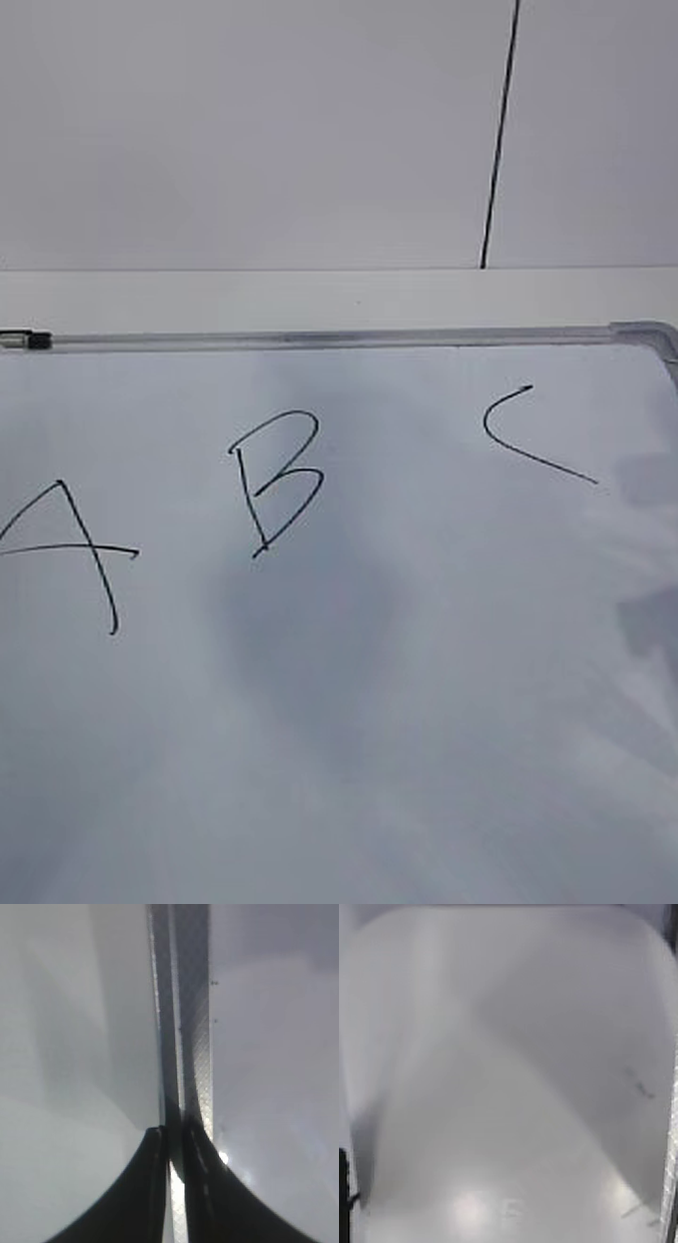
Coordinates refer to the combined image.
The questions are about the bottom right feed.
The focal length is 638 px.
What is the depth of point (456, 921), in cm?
11.3
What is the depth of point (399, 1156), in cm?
12.6
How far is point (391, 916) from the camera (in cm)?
11.3
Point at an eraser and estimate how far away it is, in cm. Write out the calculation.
Position in the image: (509, 1139)
Edge pixels: (354, 1149), (667, 1149)
Size in pixels = 667 - 354 = 313 px
Actual size: about 6.2 cm
Depth = focal length * actual size / size in pixels = 638 * 6.2 / 313 = 12.6 cm
